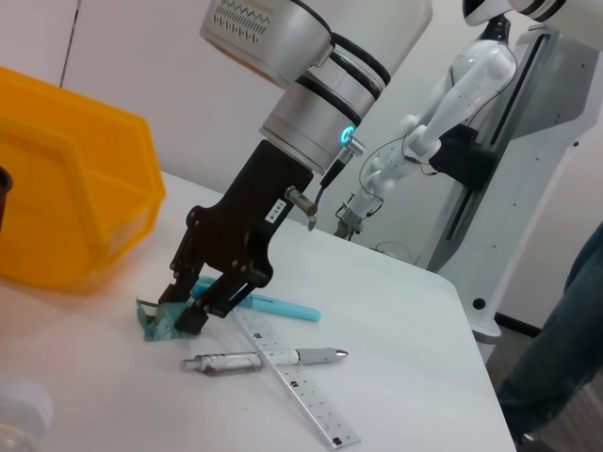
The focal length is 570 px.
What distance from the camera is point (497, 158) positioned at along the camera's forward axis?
6.366 ft

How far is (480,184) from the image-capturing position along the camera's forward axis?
77.74 inches

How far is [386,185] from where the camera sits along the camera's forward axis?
192.5 cm

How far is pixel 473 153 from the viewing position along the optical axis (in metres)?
1.95

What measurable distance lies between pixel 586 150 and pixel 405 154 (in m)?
1.20

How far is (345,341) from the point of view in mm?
504

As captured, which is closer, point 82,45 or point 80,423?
point 80,423

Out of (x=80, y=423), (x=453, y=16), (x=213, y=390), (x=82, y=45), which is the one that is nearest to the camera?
(x=80, y=423)

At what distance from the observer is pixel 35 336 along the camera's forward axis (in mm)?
367

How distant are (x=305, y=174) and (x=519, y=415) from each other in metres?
1.36

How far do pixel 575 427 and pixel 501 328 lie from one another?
761mm

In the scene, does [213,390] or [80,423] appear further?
[213,390]

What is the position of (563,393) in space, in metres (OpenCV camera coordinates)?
(0.668, 0.410, 1.442)

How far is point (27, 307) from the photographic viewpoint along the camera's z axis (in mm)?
392

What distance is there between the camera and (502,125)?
1932mm

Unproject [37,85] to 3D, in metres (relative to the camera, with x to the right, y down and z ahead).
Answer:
(-0.211, -0.117, 0.474)

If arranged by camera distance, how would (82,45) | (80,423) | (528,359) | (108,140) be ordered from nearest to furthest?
(80,423) → (108,140) → (82,45) → (528,359)

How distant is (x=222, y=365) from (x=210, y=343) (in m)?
0.04

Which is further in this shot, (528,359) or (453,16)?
(453,16)

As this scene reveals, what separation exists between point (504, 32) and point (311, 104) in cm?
178.2

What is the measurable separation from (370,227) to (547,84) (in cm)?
86.3

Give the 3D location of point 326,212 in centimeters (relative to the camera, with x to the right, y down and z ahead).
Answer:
(12.7, -6.6, 232.4)

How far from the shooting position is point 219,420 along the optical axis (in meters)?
0.35
